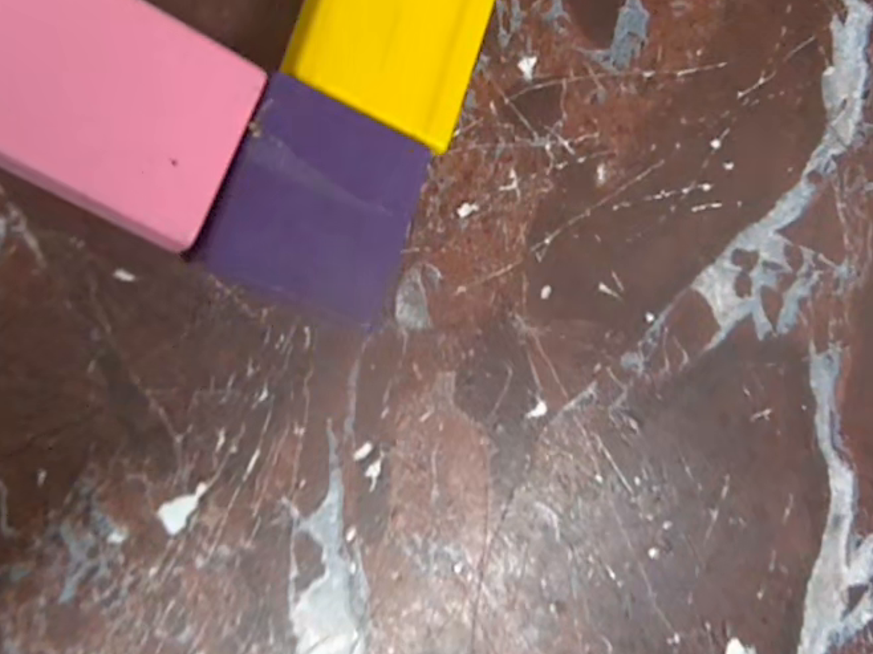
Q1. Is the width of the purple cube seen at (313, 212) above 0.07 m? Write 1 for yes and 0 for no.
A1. 0

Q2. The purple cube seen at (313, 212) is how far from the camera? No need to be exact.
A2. 0.14 m

